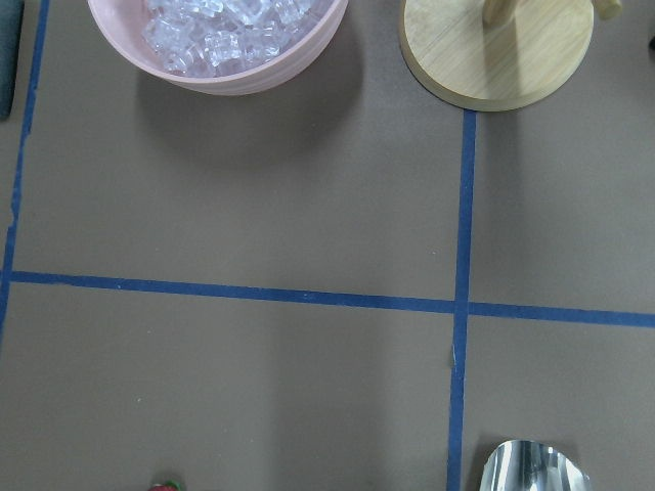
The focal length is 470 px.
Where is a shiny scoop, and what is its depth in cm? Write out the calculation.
Position in the image: (522, 464)
Opposite edges: (485, 465), (574, 465)
Size in pixels = 574 - 485 = 89 px
True size ≈ 6.2 cm
Distance from the camera = focal length * true size / size in pixels = 470 * 6.2 / 89 = 32.7 cm
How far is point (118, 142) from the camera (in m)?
0.42
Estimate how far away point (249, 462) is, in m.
0.38
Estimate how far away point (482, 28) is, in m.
0.38
